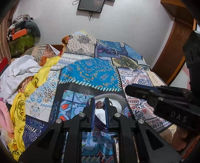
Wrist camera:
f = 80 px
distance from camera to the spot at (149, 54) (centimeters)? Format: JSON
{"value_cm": 169.2}
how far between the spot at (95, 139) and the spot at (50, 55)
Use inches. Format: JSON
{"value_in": 34.6}
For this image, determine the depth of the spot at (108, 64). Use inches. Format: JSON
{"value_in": 16.6}
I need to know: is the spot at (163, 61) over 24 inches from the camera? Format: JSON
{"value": true}
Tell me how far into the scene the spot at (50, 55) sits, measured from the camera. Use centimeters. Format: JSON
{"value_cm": 68.8}
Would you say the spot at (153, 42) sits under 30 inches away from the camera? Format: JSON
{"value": false}
